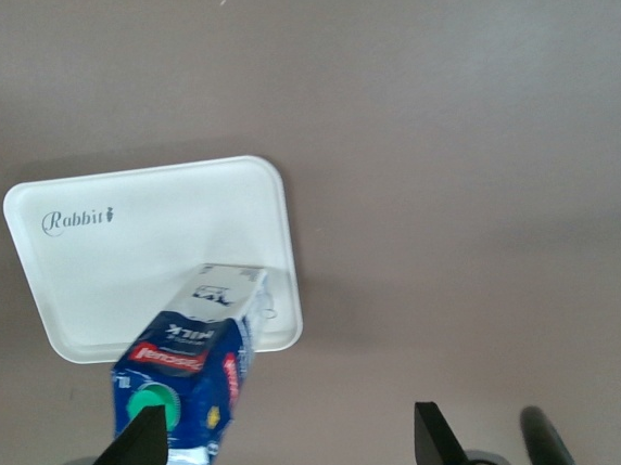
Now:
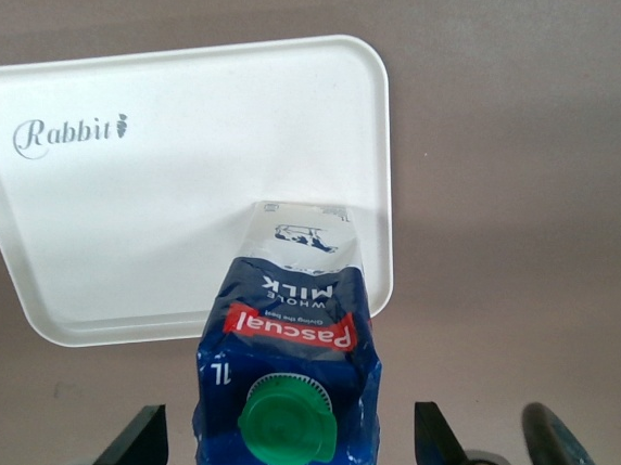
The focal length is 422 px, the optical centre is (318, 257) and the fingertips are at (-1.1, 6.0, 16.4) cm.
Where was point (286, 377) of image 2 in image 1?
[156, 385]
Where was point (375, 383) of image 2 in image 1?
[205, 390]
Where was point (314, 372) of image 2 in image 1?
[171, 383]
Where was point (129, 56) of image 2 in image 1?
[113, 172]
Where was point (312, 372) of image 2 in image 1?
[170, 383]
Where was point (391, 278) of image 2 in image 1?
[300, 318]
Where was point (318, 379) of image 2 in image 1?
[173, 387]
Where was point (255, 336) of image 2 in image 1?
[146, 362]
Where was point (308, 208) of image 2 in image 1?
[232, 270]
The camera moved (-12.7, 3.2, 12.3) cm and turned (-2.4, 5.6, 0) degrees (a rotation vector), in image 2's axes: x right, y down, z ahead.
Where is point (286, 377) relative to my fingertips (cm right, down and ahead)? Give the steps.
Match in image 1: (156, 385)
Lens distortion: small
Without the rotation = (156, 385) rotated by (2.4, -5.6, 0) degrees = (109, 371)
Disparity in x = 109 - 286 = -177 px
Pixels from centre = 109 - 318 = -209 px
Depth = (focal length * move right - pixels from centre * move ahead) / disparity = (422 * (-12.7) - (-209) * 12.3) / (-177) = (-5359.4 - (-2570.7)) / (-177) = -2788.7 / (-177) = 15.8 cm
Right of the camera = (x - centre x) * depth / focal length = (286 - 318) * 15.8 / 422 = -1.2 cm
Down from the camera = (y - centre y) * depth / focal length = (377 - 257) * 15.8 / 422 = 4.5 cm
From the fingertips = (right, down, depth) - fingertips = (-1.2, 4.5, 15.8) - (-1.1, 6.0, 16.4) = (-0.1, -1.5, -0.6) cm
Between the fingers? maybe
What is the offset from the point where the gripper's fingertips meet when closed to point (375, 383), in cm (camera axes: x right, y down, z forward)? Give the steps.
Match in image 1: (205, 390)
Lens distortion: small
Without the rotation = (205, 390) rotated by (2.4, -5.6, 0) degrees = (161, 375)
Disparity in x = 161 - 375 = -214 px
Pixels from centre = 161 - 318 = -157 px
Depth = (focal length * move right - pixels from centre * move ahead) / disparity = (422 * (-12.7) - (-157) * 12.3) / (-214) = (-5359.4 - (-1931.1)) / (-214) = -3428.3 / (-214) = 16.0 cm
Right of the camera = (x - centre x) * depth / focal length = (375 - 318) * 16.0 / 422 = 2.2 cm
Down from the camera = (y - centre y) * depth / focal length = (383 - 257) * 16.0 / 422 = 4.8 cm
From the fingertips = (right, down, depth) - fingertips = (2.2, 4.8, 16.0) - (-1.1, 6.0, 16.4) = (3.3, -1.2, -0.4) cm
Between the fingers? maybe
